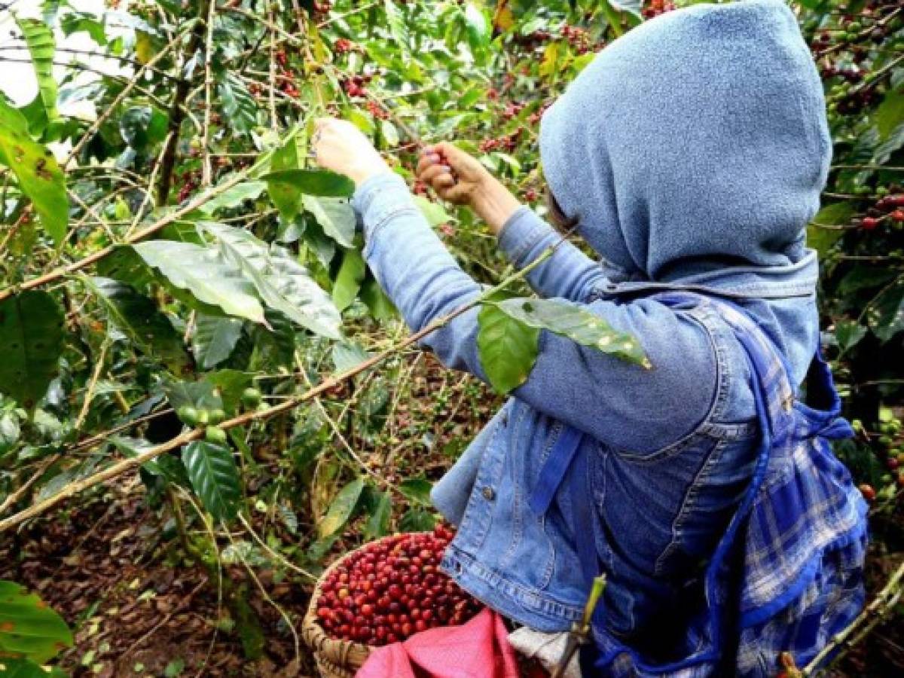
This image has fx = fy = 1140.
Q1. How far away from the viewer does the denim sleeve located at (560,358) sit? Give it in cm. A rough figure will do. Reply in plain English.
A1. The denim sleeve located at (560,358) appears at a camera distance of 115 centimetres.

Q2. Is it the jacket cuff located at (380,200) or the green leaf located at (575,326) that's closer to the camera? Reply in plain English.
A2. From the camera's viewpoint, the closer of the jacket cuff located at (380,200) and the green leaf located at (575,326) is the green leaf.

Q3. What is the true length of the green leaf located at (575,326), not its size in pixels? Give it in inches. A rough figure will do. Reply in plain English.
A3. A ruler laid along the green leaf located at (575,326) would read about 6 inches.

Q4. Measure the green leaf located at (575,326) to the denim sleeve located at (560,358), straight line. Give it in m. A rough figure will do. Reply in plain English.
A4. The direct distance between the green leaf located at (575,326) and the denim sleeve located at (560,358) works out to 0.10 metres.

